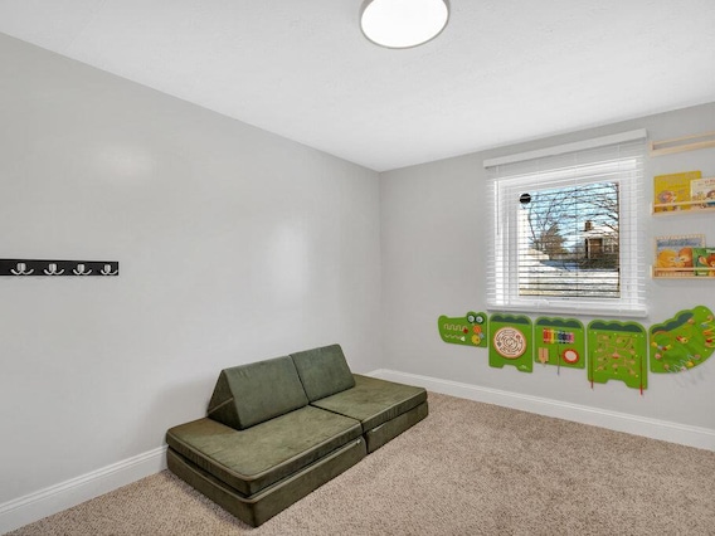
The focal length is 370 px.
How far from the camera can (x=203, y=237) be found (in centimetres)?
256

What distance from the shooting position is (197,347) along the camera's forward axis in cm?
250

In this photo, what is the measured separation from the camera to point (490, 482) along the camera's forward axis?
7.07 feet

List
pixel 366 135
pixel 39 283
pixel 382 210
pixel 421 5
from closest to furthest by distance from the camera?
1. pixel 421 5
2. pixel 39 283
3. pixel 366 135
4. pixel 382 210

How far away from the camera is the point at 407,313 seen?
4.03m

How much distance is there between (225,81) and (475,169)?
92.6 inches

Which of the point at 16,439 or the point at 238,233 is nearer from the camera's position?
the point at 16,439

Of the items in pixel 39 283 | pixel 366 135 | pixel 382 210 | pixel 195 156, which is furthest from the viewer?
pixel 382 210

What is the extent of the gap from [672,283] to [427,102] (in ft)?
7.12

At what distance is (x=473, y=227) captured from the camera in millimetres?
3550

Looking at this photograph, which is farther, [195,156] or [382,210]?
[382,210]

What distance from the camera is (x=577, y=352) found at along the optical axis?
3.03 metres

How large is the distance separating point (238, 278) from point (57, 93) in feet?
4.88

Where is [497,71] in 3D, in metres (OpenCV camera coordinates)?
(0.81, -1.14, 2.14)

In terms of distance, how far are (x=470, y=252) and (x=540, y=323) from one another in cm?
89

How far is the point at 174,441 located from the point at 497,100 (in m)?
3.02

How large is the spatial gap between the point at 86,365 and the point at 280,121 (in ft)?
6.78

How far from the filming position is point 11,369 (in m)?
1.77

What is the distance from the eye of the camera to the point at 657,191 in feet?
8.82

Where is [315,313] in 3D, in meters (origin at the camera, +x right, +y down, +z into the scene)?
(-0.40, 0.43, 3.43)

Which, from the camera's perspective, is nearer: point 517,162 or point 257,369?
point 257,369

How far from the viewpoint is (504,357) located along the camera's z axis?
3.38 m

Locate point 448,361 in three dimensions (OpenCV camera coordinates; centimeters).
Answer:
(92, 95, 373)
